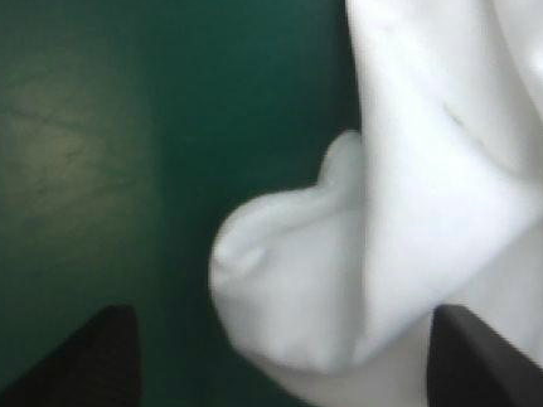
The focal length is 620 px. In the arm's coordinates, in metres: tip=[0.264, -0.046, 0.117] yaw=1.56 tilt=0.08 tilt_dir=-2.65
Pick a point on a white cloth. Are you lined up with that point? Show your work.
White cloth: at (512, 185)
Spot straight below the gripper: (293, 274)
Error right in the image: about 0.044 m
Error up in the image: about 0.028 m
Image right, in the arm's axes = (cos(yaw), sin(yaw)) = (cos(1.56), sin(1.56)) = (0.011, 1.000)
Image up, in the arm's axes = (-sin(yaw), cos(yaw)) = (-1.000, 0.011)
Move = error right * image right + error up * image up = 0.044 * (0.011, 1.000) + 0.028 * (-1.000, 0.011) = (-0.028, 0.044) m
Goal = tip + move = (0.264, -0.046) + (-0.028, 0.044) = (0.236, -0.002) m
Distance to move = sqrt((-0.028)^2 + 0.044^2) = 0.052 m
Lined up (within 0.02 m)? 0.052 >= 0.02, so no
